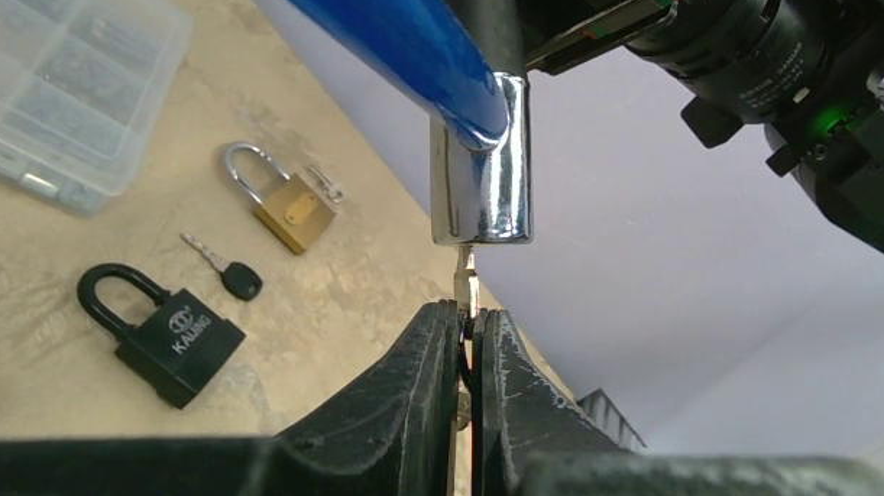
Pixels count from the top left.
> Which way, left or right, should you tell someone standing behind the camera and facing the same way to turn so the small key at (x=242, y=284) is straight ahead?
left
> If the black padlock at (x=174, y=349) and the brass padlock at (x=294, y=211) swapped places, would the black padlock at (x=174, y=349) end up farther from the camera than it is now?
yes
> In a depth visualization where nearer surfaces are drawn brighter, which would appear brighter, the brass padlock at (x=294, y=211) or the black padlock at (x=174, y=349)?
the black padlock
> If one sentence says the small key at (x=242, y=284) is not left of centre and another says the small key at (x=242, y=284) is not right of centre, which sentence is correct, the second or the first?
the second
